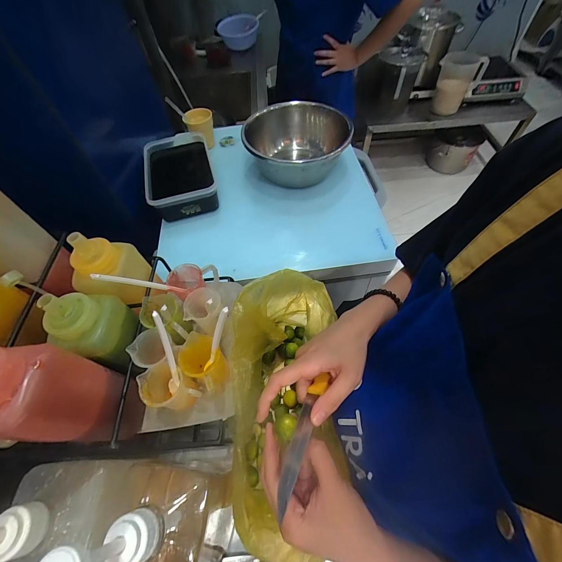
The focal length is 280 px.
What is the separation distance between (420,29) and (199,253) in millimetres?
1698

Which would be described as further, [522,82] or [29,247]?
[522,82]

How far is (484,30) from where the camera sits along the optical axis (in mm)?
1460

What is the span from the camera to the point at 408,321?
0.923ft

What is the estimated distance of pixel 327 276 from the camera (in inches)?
24.11

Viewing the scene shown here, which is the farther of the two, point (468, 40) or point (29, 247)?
point (468, 40)

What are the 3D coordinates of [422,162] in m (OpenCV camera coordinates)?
(0.957, -0.799, 1.865)

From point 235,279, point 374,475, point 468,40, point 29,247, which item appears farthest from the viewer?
point 468,40

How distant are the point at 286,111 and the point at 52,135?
53.4cm

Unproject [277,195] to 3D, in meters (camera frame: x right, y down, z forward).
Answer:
(-0.010, -0.220, 0.707)

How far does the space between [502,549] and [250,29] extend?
180.6 centimetres

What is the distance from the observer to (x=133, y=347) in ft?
1.214

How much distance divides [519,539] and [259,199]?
677 millimetres

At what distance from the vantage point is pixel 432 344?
0.259 metres

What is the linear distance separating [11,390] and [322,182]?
0.670 m

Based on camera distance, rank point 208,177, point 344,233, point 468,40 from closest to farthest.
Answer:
point 344,233 → point 208,177 → point 468,40

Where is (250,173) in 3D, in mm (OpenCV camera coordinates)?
(-85, -300, 770)

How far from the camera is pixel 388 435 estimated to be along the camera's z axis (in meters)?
0.292

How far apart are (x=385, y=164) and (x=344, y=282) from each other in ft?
5.156

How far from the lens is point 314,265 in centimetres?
58.8

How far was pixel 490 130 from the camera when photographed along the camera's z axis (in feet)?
5.372

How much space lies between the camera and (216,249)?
61.8 cm

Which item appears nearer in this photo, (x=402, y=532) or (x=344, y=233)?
(x=402, y=532)
